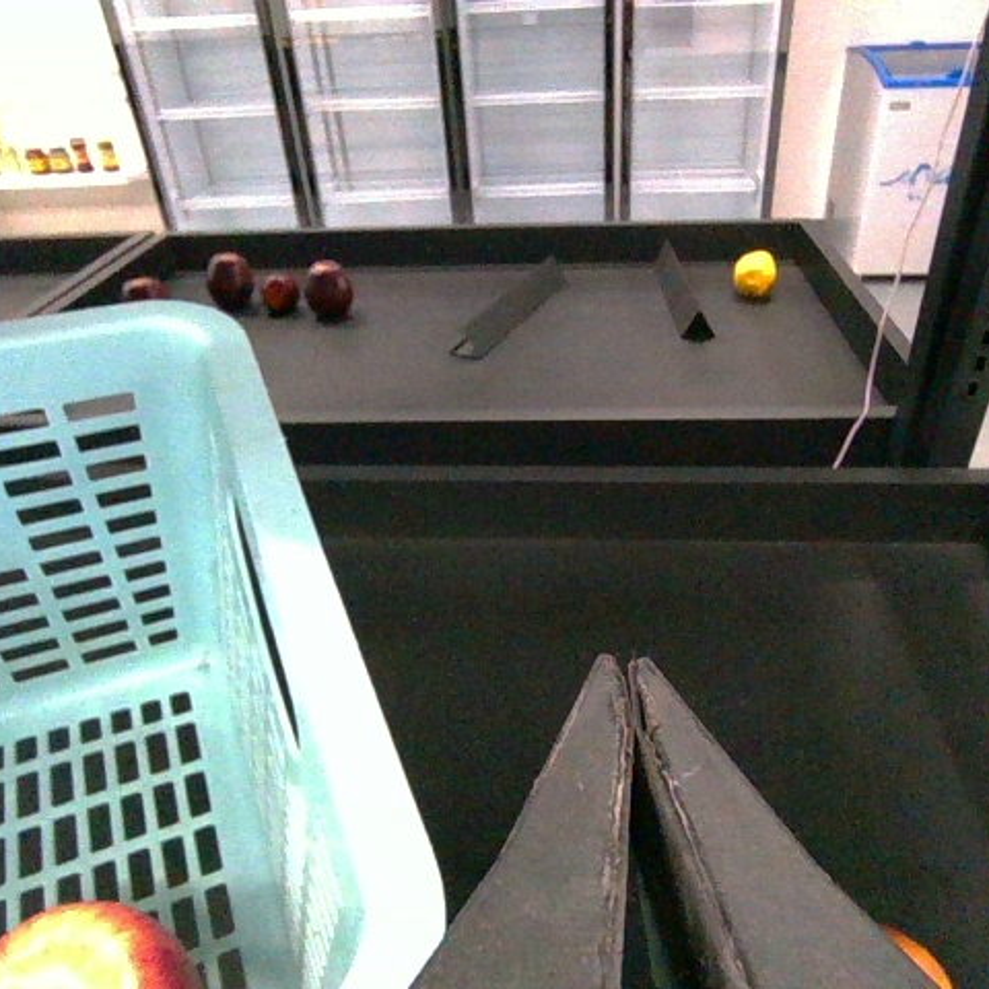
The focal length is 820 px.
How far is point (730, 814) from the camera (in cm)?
7.2
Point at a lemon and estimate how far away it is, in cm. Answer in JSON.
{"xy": [755, 268], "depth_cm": 129.6}
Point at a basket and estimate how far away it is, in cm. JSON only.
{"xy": [141, 722], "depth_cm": 39.4}
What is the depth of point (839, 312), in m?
1.202
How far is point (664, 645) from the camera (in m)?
0.679
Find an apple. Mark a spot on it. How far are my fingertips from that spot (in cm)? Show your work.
Where the fingertips would meet: at (621, 689), depth ≈ 10.0 cm
Apple: at (330, 293), depth ≈ 126.2 cm
Ahead = object depth - fingertip depth = 126.2 - 10.0 = 116.2 cm
Right of the fingertips ≈ -35.6 cm
Down from the fingertips ≈ -34.8 cm
Straight-line distance = √(ahead² + right² + down²) = √(116.2² + (-35.6)² + (-34.8)²) = 126.4 cm
